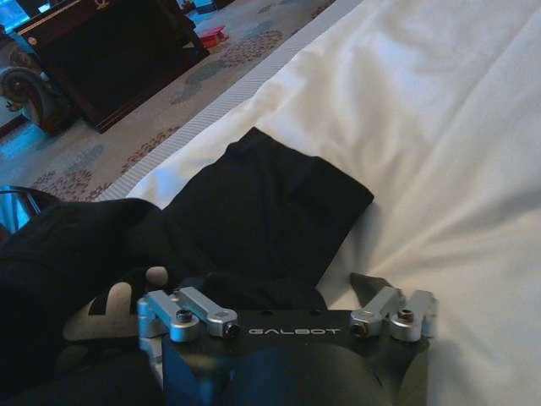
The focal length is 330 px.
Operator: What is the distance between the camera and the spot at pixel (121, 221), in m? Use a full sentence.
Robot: From where the picture was taken, the spot at pixel (121, 221) is about 0.229 m away.
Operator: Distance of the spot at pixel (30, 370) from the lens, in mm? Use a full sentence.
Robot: Relative to the camera, the spot at pixel (30, 370) sits at a depth of 172 mm.
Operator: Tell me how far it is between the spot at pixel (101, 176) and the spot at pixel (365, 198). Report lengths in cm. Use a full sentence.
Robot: Measured point to point, the spot at pixel (101, 176) and the spot at pixel (365, 198) are 209.9 cm apart.
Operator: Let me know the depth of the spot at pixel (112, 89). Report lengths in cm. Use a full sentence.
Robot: The spot at pixel (112, 89) lies at roughly 262.7 cm from the camera.
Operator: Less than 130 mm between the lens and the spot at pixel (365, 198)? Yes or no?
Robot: no
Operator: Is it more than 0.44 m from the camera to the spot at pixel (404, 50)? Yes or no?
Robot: no
